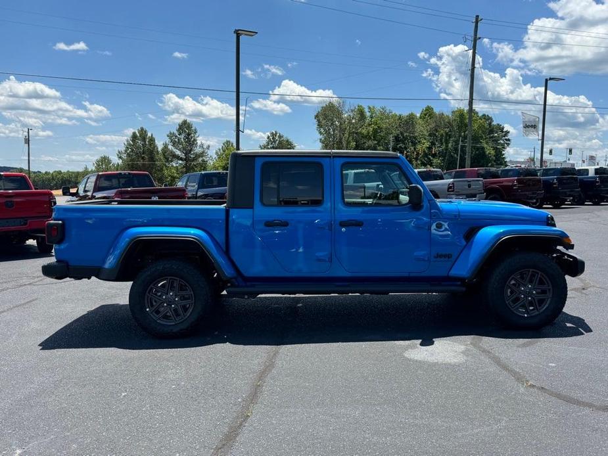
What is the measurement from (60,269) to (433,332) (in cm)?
403

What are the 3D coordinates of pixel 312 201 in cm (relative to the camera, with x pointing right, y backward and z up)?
(9, -523, 29)

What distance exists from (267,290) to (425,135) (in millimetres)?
78342

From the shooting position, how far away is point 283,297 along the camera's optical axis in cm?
693

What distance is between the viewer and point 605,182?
25.0 m

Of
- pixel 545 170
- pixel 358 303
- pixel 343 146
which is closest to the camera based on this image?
pixel 358 303

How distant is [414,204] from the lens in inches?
201

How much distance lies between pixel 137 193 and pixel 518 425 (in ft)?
34.5

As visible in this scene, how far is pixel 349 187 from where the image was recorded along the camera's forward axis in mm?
5273

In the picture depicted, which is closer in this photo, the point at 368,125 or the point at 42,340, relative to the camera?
the point at 42,340

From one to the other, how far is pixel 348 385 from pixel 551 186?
70.9ft

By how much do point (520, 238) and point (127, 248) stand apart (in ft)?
13.7

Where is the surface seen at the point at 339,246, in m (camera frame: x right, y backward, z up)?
(0.38, -5.18, -0.19)

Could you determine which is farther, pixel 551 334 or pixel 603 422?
pixel 551 334

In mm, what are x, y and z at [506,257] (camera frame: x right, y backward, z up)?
(2214, -5316, -320)

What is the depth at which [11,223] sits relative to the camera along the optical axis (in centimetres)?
1041

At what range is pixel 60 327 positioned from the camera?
567 centimetres

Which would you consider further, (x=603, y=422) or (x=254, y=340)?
(x=254, y=340)

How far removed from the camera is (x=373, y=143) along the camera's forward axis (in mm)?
69188

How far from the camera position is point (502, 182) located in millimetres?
20188

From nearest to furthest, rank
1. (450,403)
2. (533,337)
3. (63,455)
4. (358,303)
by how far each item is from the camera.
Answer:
(63,455)
(450,403)
(533,337)
(358,303)

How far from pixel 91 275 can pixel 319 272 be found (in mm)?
2448

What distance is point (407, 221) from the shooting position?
17.1 ft
